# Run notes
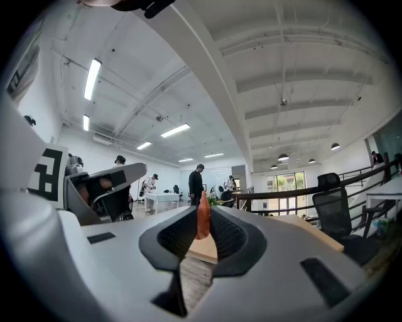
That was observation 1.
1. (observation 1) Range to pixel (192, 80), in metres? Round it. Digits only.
2.1
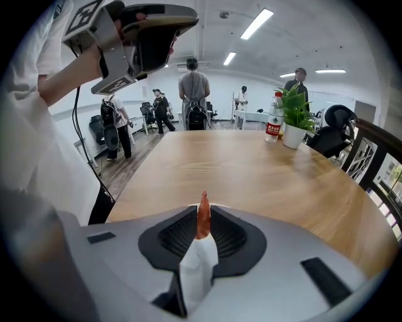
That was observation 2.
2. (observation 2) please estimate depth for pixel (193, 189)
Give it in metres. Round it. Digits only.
0.2
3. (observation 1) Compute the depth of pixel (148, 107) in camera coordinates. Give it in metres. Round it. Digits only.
2.9
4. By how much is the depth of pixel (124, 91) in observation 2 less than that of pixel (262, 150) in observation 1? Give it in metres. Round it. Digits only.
3.1
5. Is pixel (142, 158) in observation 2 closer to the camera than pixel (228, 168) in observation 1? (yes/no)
yes
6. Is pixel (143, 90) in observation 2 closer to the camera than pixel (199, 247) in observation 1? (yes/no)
no
